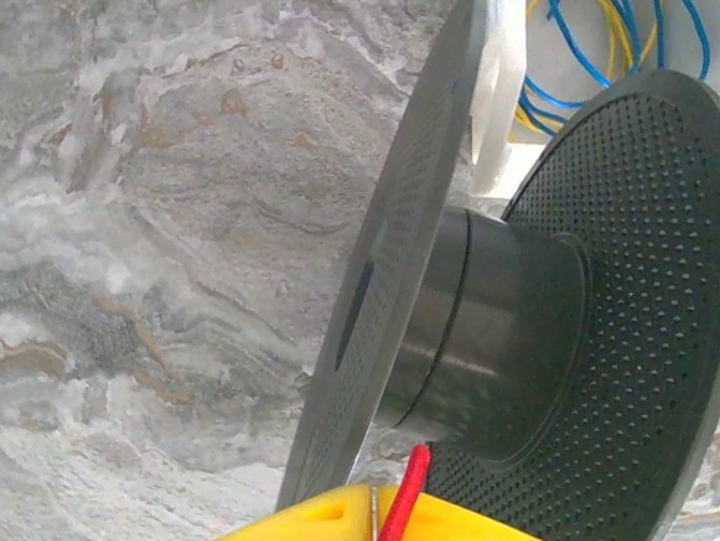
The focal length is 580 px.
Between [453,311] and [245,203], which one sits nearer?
[453,311]

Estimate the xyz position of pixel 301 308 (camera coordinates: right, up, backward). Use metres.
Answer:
(-0.030, -0.020, -0.299)

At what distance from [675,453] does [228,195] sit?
0.245 m

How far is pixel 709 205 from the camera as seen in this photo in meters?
0.123

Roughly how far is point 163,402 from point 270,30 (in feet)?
0.677

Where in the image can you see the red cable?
(395, 522)

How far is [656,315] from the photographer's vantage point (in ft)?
0.418

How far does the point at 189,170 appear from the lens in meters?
0.303

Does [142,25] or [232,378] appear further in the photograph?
[142,25]

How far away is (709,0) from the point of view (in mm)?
283

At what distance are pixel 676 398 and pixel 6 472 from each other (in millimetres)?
289

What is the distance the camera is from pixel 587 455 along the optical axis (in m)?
0.133

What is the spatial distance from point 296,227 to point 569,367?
18.4cm

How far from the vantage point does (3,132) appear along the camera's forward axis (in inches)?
11.57

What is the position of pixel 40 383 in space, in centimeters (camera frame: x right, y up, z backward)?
(-15.6, -5.5, -27.7)

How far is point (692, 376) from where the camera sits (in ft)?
0.371

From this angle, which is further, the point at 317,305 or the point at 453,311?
the point at 317,305

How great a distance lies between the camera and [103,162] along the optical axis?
298 millimetres
